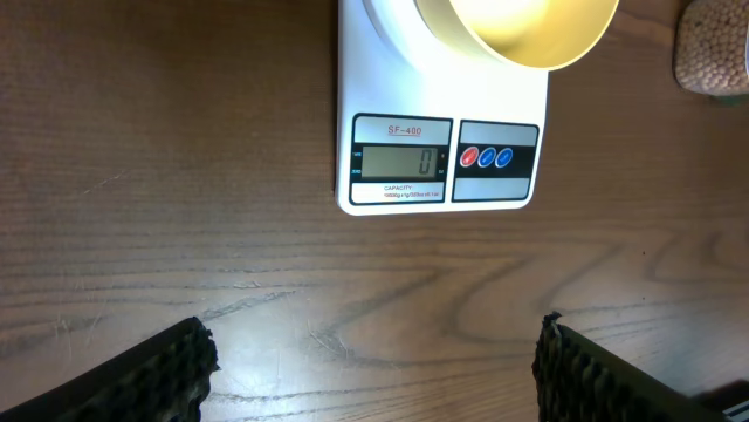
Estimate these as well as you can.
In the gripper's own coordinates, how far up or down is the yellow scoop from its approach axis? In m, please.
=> 0.068 meters up.
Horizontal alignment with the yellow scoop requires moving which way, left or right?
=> Right.
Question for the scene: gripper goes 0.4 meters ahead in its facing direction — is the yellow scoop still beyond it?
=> No.
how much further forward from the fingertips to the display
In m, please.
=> Around 0.154 meters.
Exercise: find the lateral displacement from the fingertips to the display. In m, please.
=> 0.007 meters to the right.
